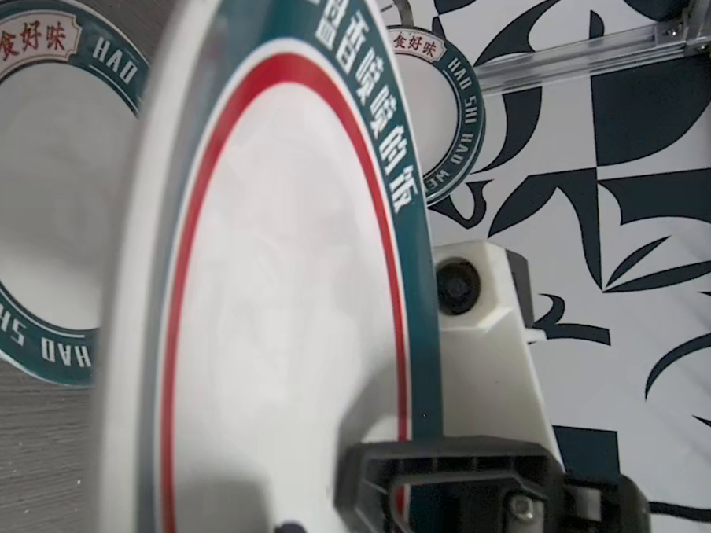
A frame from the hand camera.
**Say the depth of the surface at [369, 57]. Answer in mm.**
I'd estimate 139 millimetres.

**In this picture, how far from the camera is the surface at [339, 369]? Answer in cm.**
Its depth is about 13.7 centimetres.

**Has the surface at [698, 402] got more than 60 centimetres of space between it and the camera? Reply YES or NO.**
YES

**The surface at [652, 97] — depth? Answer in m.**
I'd say 0.819 metres.

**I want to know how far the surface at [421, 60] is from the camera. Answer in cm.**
About 58.1 centimetres from the camera.

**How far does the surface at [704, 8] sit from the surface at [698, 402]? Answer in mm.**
Straight line: 434 millimetres.

